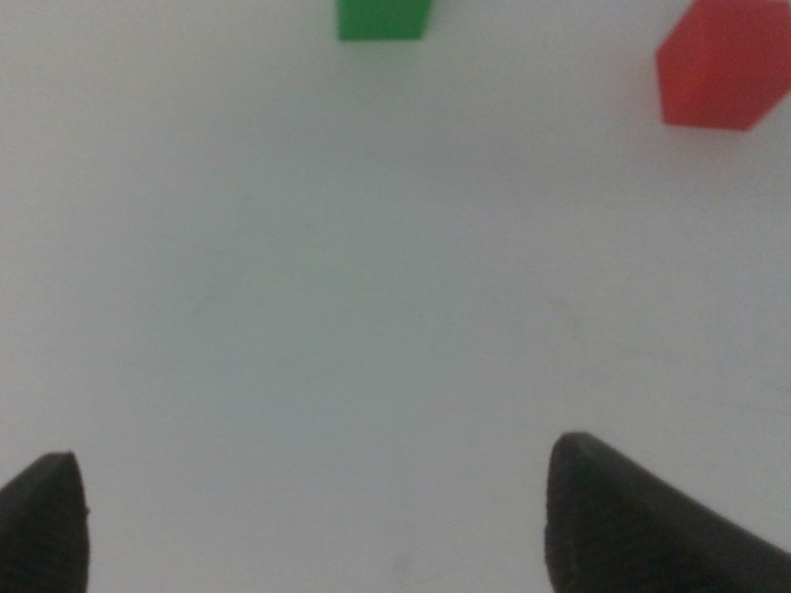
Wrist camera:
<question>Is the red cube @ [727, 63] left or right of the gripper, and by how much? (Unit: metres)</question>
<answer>Estimate: 0.213 metres right.</answer>
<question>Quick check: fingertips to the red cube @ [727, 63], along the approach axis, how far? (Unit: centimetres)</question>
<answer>Close to 30.2 centimetres.</answer>
